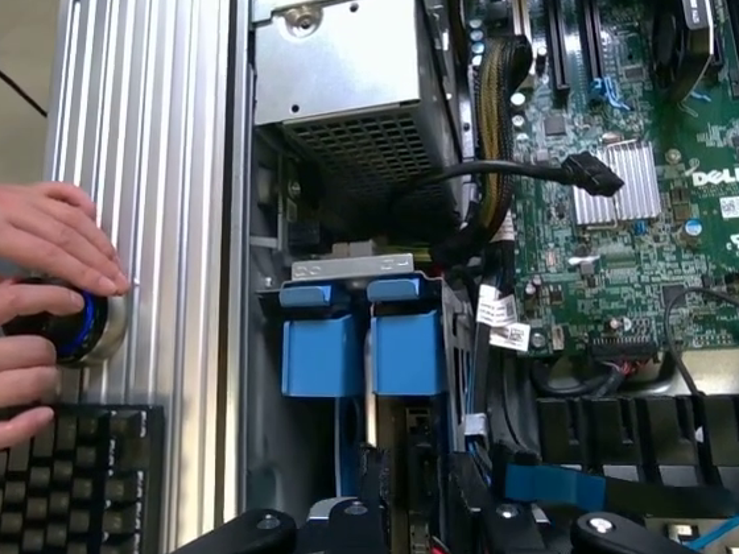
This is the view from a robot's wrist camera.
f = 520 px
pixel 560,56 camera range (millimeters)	311
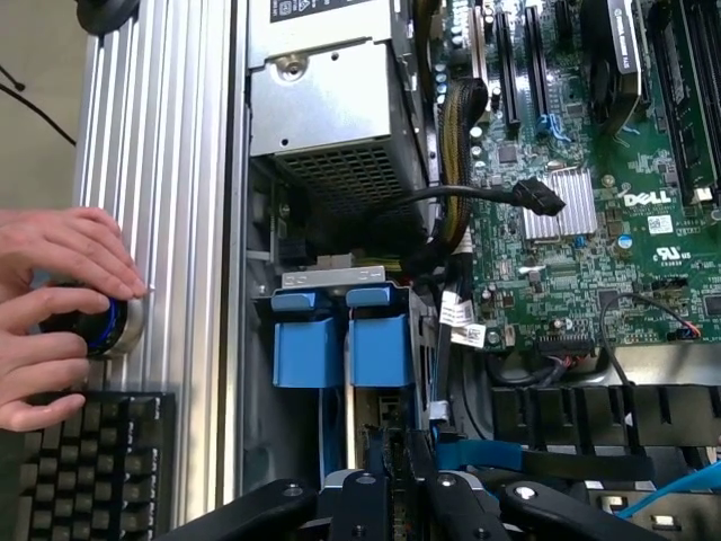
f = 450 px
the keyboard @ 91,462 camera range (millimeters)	337
